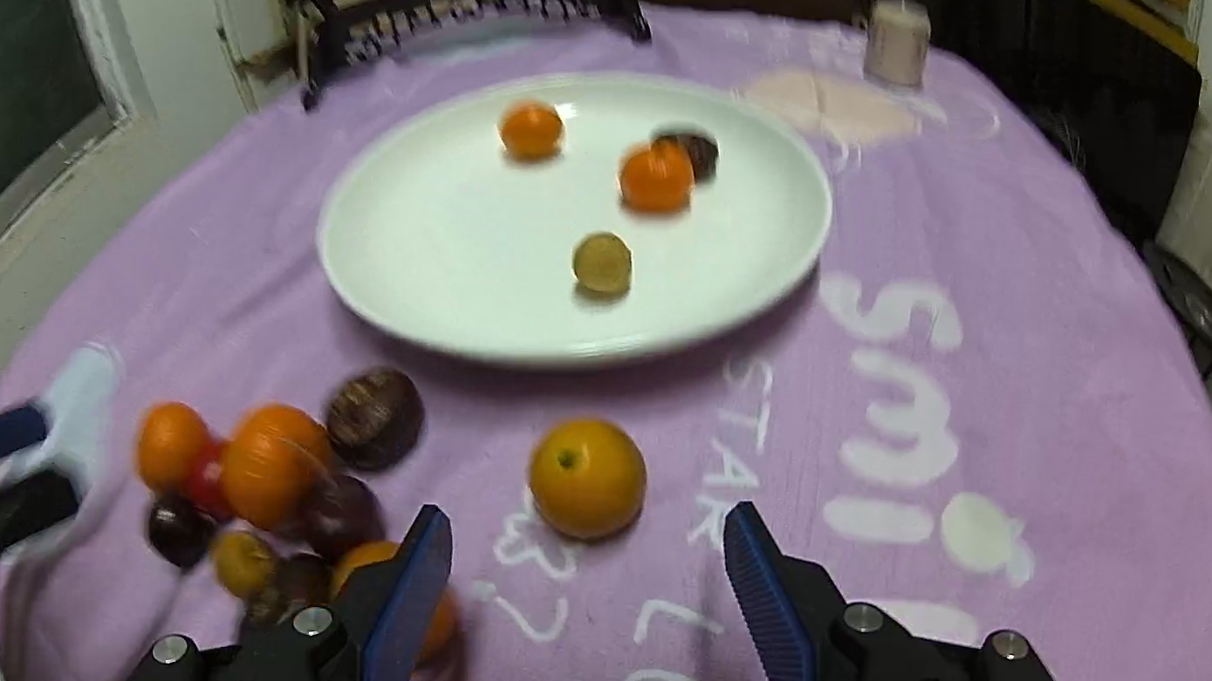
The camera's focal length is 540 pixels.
If some code reports x(the small yellow-brown fruit at (601,262)) < x(the small pale jar at (896,39)) for this photo, which way across the image, right or left, does its x-axis run?
right
Hauling the small yellow-brown fruit at (601,262) over to the small pale jar at (896,39), which side of the small yellow-brown fruit at (601,262) is the trailing side, left or right?
left
